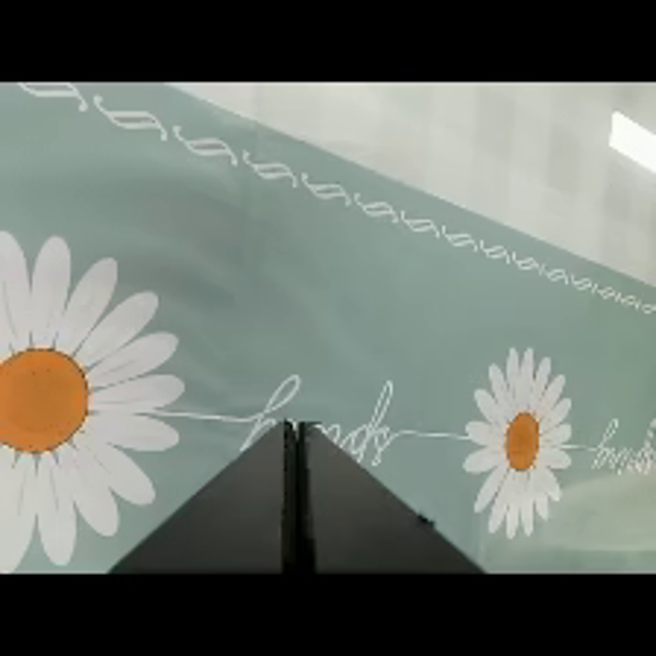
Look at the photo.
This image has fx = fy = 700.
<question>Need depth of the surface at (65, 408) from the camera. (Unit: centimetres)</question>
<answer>26.0</answer>
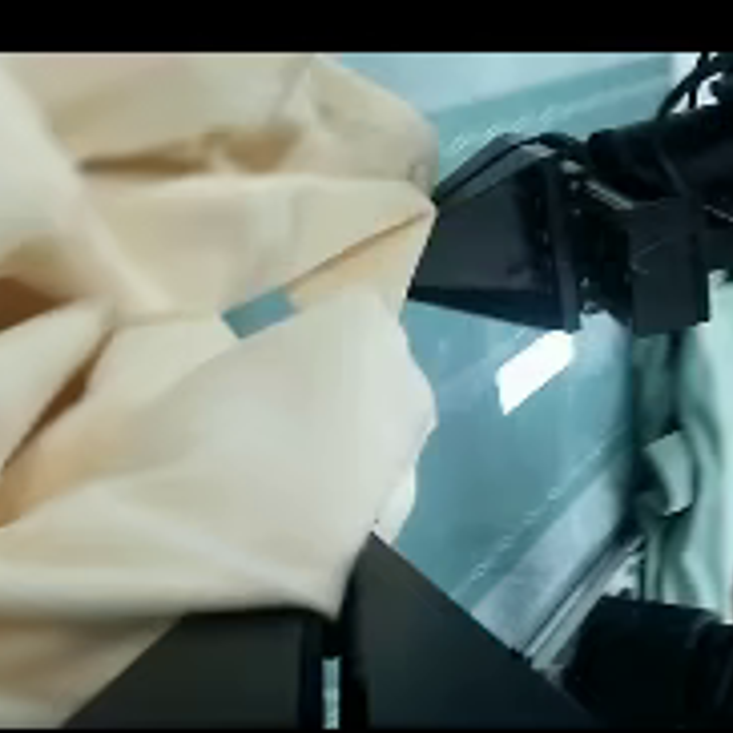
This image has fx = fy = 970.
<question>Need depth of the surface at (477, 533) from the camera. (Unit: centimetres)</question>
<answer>53.8</answer>
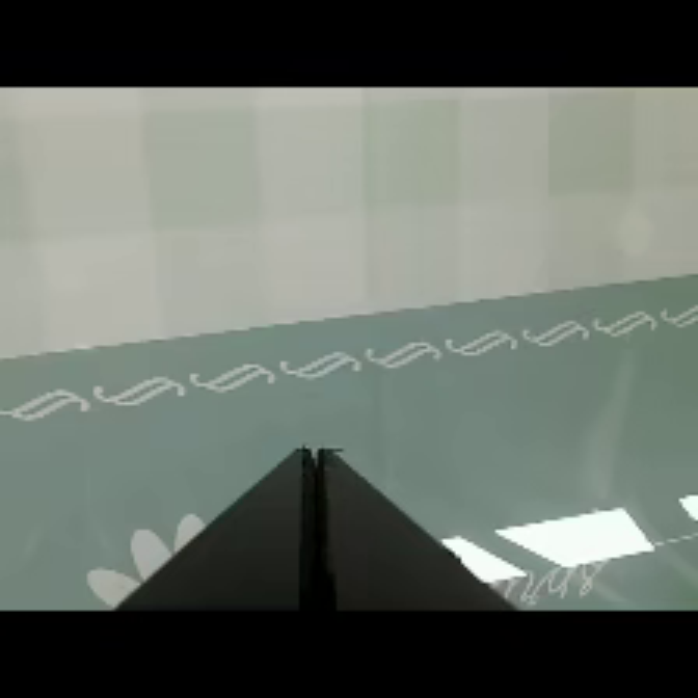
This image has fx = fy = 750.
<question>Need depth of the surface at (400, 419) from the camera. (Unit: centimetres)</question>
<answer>31.2</answer>
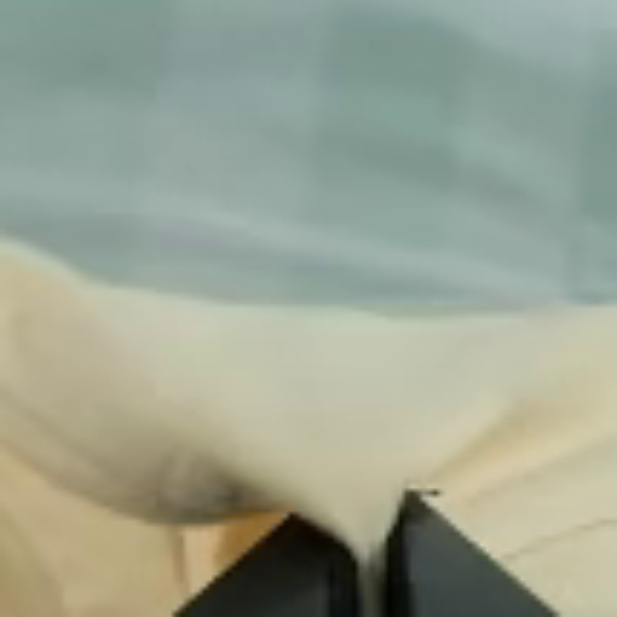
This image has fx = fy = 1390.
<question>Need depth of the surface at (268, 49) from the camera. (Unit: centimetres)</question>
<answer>32.1</answer>
